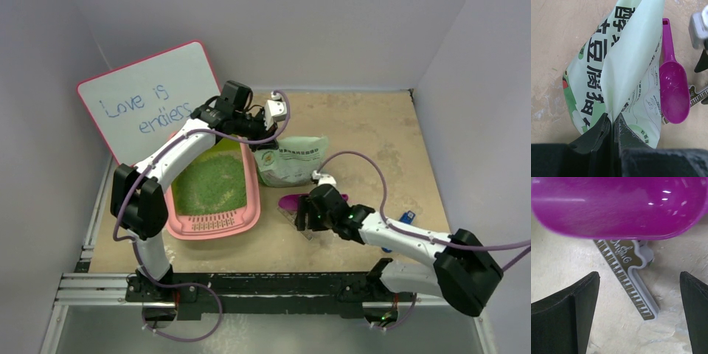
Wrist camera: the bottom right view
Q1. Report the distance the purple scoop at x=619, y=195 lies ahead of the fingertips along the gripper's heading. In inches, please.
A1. 1.1

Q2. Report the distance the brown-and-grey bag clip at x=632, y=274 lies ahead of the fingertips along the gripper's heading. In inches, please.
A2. 0.6

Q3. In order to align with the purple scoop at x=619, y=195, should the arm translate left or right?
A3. left

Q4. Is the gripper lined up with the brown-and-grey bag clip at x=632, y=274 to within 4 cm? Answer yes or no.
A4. yes

